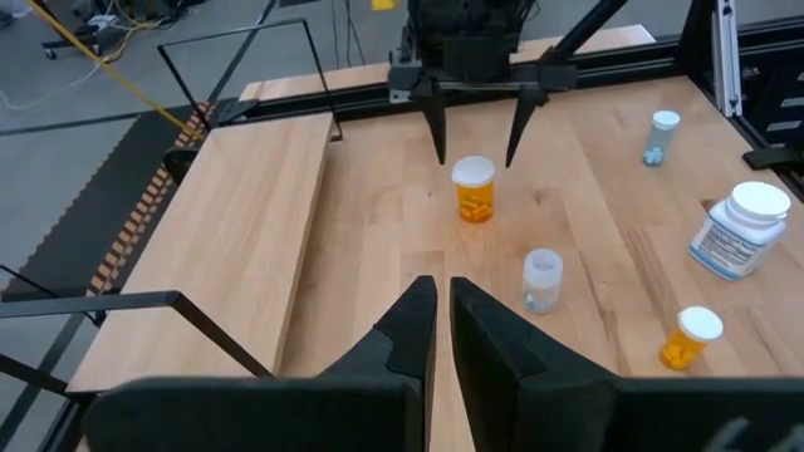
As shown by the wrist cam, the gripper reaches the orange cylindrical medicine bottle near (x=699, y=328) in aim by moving down.
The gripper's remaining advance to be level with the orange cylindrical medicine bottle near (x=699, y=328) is 6.0 in.
